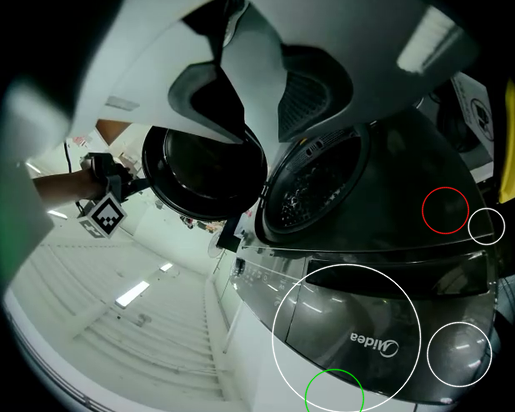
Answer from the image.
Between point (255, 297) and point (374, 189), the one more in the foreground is point (374, 189).
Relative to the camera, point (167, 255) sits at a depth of 4.2 m.
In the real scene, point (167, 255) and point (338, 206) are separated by 5.8 m, point to point.
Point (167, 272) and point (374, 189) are 5.0 m apart.
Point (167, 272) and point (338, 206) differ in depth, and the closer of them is point (338, 206).
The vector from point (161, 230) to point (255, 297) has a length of 5.7 m.
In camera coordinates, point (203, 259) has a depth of 4.8 m.
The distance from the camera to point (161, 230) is 4.3 m.
